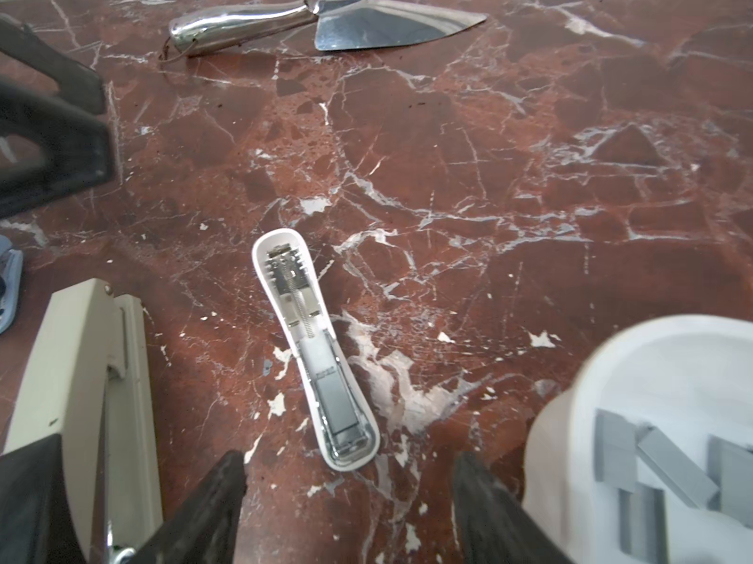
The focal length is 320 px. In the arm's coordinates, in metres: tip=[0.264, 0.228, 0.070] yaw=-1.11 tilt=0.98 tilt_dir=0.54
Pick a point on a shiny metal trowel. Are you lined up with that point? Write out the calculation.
Shiny metal trowel: pixel (356, 24)
Where the gripper would land if lowered straight down: (355, 468)
Offset right in the image ≈ 0.010 m
Offset up in the image ≈ 0.331 m
Image right, in the arm's axes = (cos(yaw), sin(yaw)) = (cos(-1.11), sin(-1.11)) = (0.445, -0.896)
Image up, in the arm's axes = (-sin(yaw), cos(yaw)) = (0.896, 0.445)
Move = offset right * image right + offset up * image up = 0.010 * (0.445, -0.896) + 0.331 * (0.896, 0.445) = (0.301, 0.138) m
Target = tip + move = (0.264, 0.228) + (0.301, 0.138) = (0.565, 0.366) m
Distance to move = sqrt(0.301^2 + 0.138^2) = 0.331 m
Lined up (within 0.02 m)? 0.331 >= 0.02, so no
